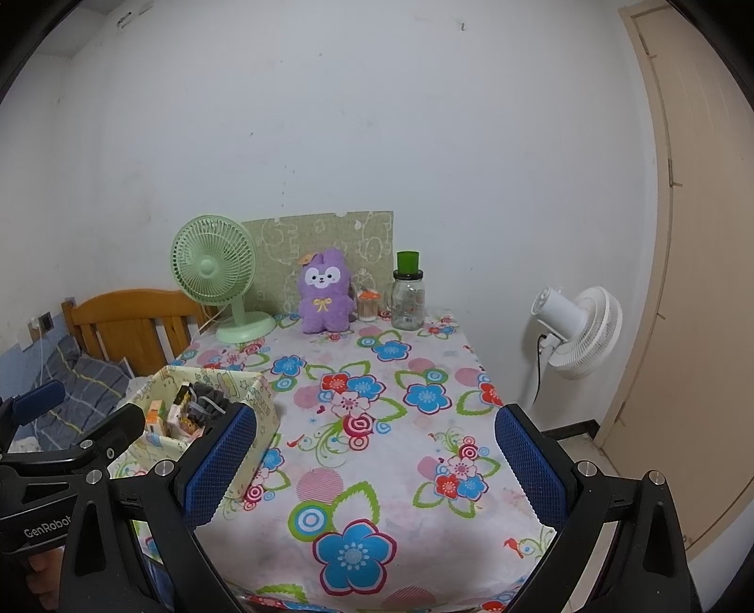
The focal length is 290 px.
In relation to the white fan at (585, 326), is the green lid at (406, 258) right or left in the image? left
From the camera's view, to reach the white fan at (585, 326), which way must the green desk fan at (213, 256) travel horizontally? right
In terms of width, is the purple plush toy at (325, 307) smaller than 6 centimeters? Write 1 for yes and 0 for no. 0
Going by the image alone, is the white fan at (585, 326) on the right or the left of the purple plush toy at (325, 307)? right
